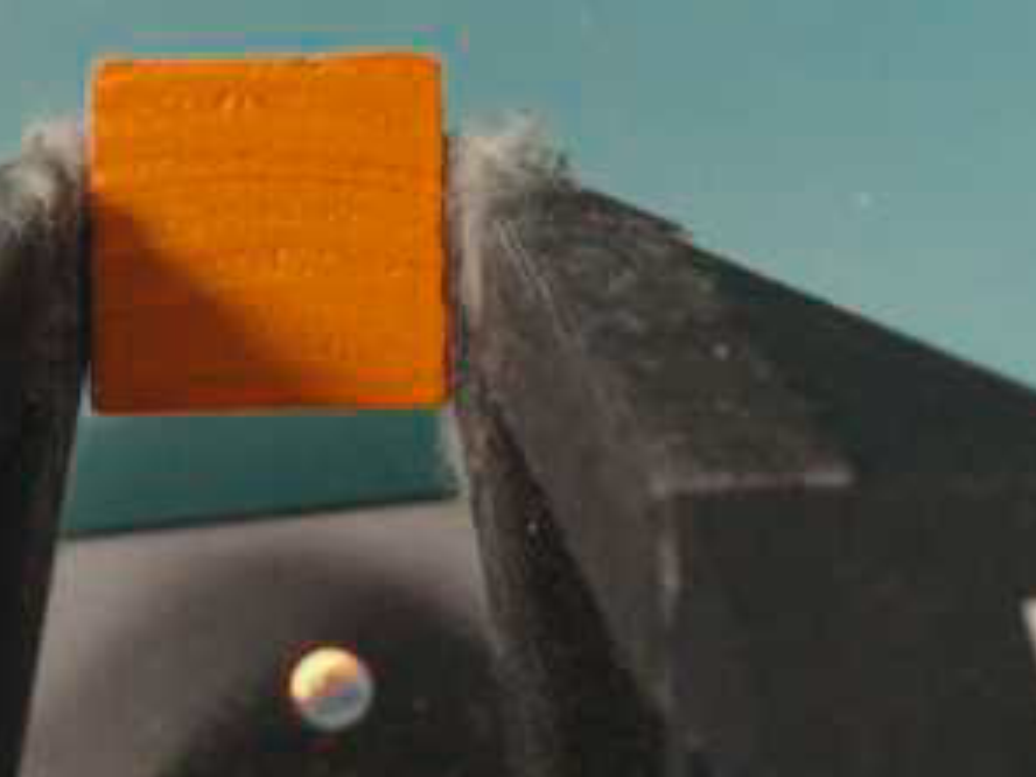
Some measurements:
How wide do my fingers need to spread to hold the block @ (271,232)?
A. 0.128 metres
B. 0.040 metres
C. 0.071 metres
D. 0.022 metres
D
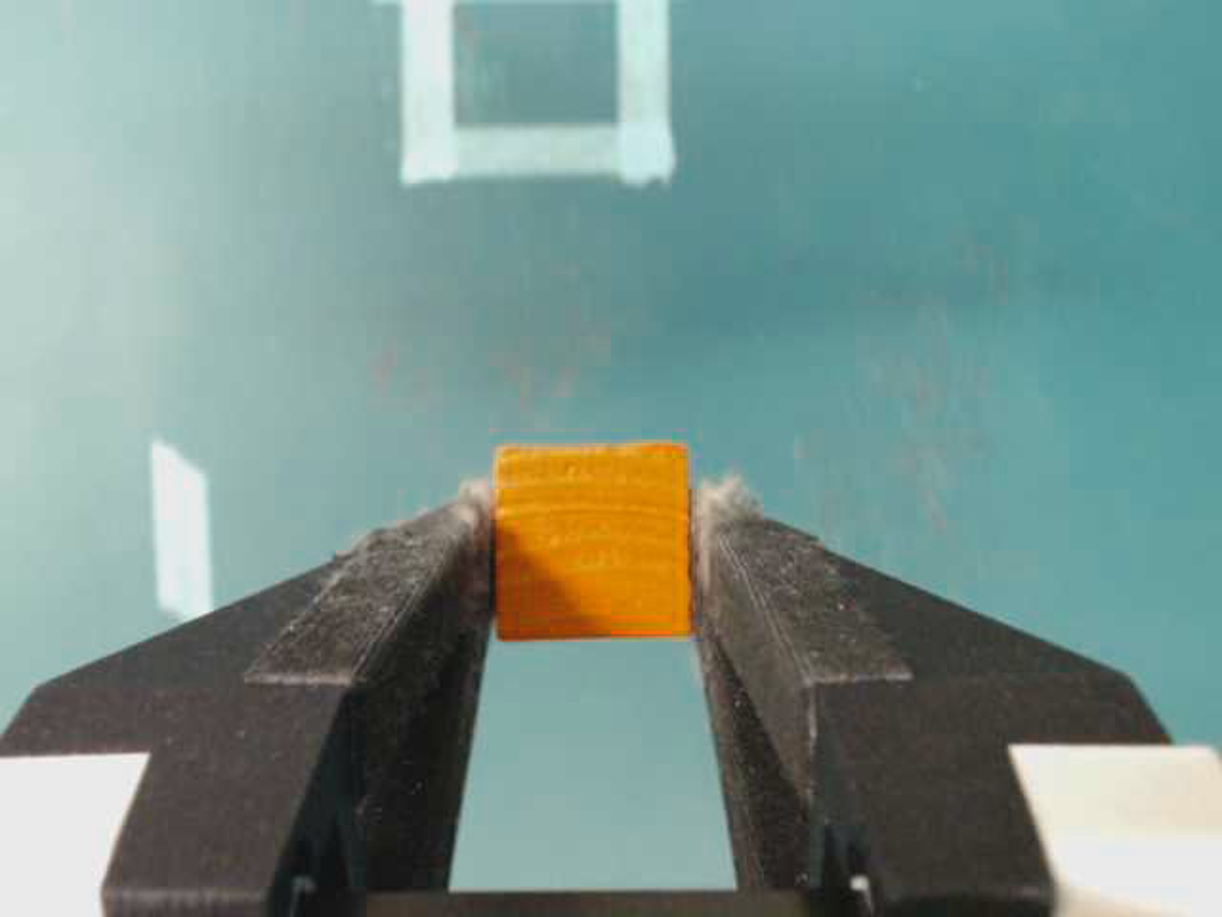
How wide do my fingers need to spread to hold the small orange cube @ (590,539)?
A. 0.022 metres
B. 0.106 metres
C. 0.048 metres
A
